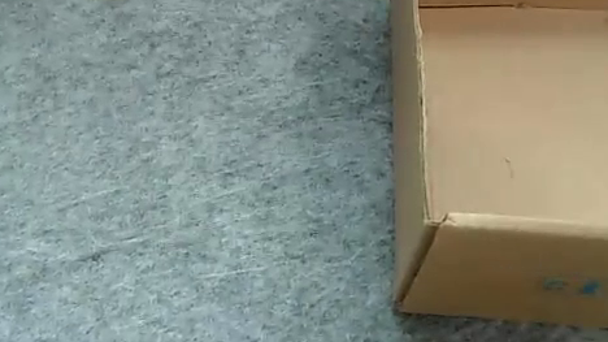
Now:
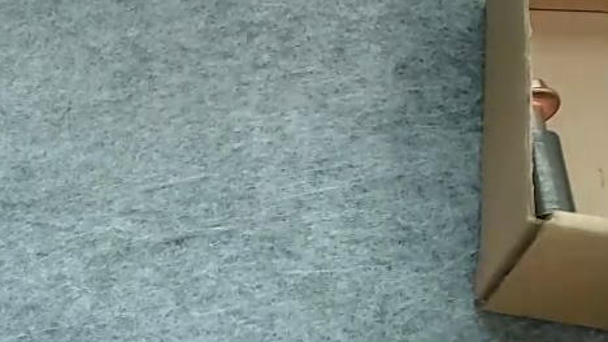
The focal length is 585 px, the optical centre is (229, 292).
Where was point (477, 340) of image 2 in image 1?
[391, 322]
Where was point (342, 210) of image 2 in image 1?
[253, 209]
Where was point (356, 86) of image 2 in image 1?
[259, 86]
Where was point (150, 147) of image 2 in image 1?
[59, 166]
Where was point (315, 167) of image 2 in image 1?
[224, 169]
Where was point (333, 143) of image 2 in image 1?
[240, 144]
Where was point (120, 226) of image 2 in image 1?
[34, 248]
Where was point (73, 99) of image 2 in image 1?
out of view
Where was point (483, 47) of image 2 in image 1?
[378, 37]
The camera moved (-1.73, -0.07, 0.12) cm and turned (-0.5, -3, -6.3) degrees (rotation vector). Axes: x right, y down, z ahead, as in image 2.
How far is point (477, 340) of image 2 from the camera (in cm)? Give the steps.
In image 1: (391, 322)
Lens distortion: small
Corrected for the turn = (391, 322) rotated by (0.5, 3, 6.3) degrees = (420, 337)
Disparity in x = 420 - 477 = -57 px
Pixels from centre = 420 - 229 = 191 px
Depth = (focal length * move right - pixels from centre * move ahead) / disparity = (585 * (-1.73) - 191 * 0.12) / (-57) = (-1012.05 - 22.92) / (-57) = -1034.97 / (-57) = 18.2 cm
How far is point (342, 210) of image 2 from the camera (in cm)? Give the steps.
In image 1: (253, 209)
Lens distortion: small
Corrected for the turn = (253, 209) rotated by (0.5, 3, 6.3) degrees = (293, 208)
Disparity in x = 293 - 342 = -49 px
Pixels from centre = 293 - 229 = 64 px
Depth = (focal length * move right - pixels from centre * move ahead) / disparity = (585 * (-1.73) - 64 * 0.12) / (-49) = (-1012.05 - 7.68) / (-49) = -1019.73 / (-49) = 20.8 cm
